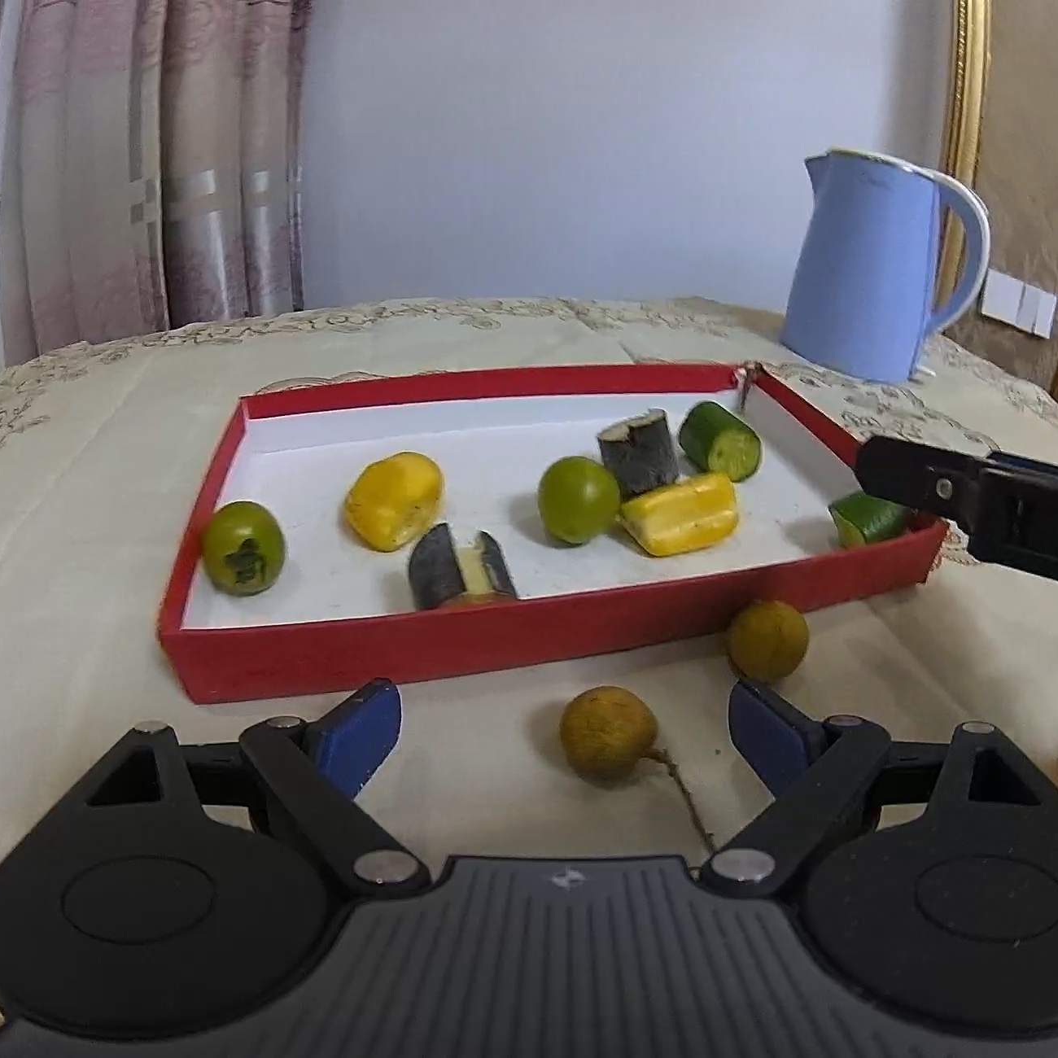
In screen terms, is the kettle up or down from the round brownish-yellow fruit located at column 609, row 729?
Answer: Up
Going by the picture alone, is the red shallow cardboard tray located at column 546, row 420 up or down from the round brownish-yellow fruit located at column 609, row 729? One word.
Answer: Up
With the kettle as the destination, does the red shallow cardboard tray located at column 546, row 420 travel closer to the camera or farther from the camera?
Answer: Farther
